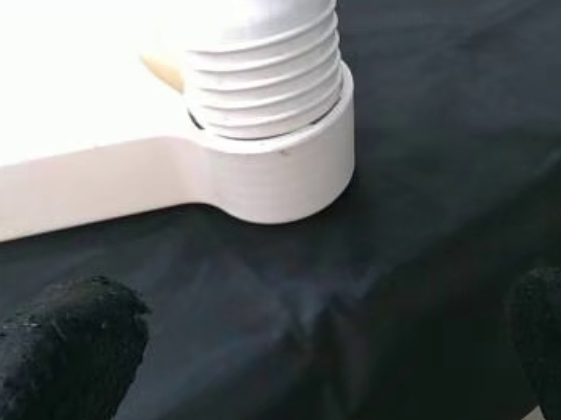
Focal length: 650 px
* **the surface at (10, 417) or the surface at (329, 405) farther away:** surface at (329, 405)
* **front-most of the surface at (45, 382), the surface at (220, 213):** surface at (45, 382)
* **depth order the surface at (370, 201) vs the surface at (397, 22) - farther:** surface at (397, 22)
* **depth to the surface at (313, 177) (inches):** 9
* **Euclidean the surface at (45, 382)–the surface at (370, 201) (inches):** 8
